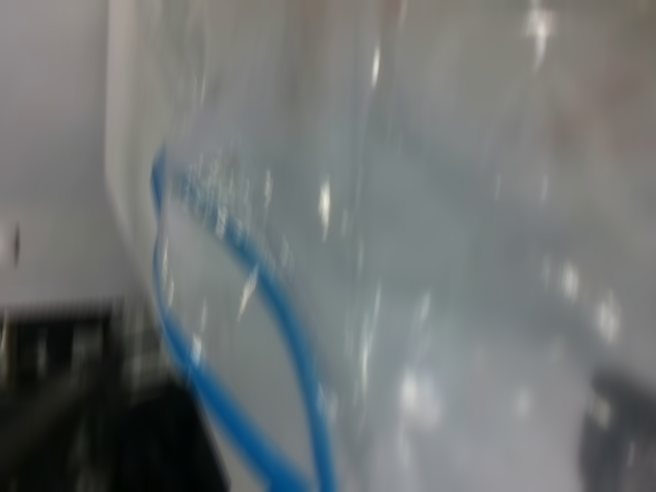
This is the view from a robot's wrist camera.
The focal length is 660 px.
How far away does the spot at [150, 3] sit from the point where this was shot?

It's about 51 cm away.

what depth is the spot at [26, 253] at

Estimated at 149 cm.

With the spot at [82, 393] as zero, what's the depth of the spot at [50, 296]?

About 149 cm further away.

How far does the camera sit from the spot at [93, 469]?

That's 11 cm.

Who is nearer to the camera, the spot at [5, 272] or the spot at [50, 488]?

The spot at [50, 488].

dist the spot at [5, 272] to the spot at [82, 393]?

That's roughly 156 cm.

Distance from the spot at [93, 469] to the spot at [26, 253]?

Straight line: 152 cm.

